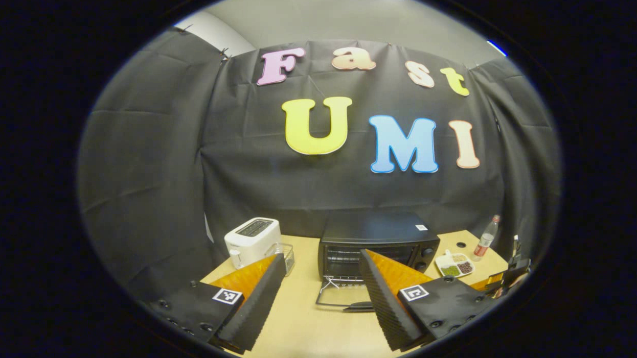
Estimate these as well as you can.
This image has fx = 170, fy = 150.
distance camera the surface at column 232, row 154
[1] 119.9 cm
[2] 189.0 cm
[3] 298.1 cm
[4] 76.0 cm
4
Which one is farther, camera-wise: the surface at column 273, row 74 or the surface at column 303, row 256?
[1] the surface at column 273, row 74
[2] the surface at column 303, row 256
1
Which of the two, the surface at column 235, row 280 or the surface at column 262, row 176, is further from the camera?
[1] the surface at column 262, row 176
[2] the surface at column 235, row 280
1
Please determine whether the surface at column 422, row 227 is closer to the camera than the surface at column 339, row 104.
[1] No
[2] Yes
2
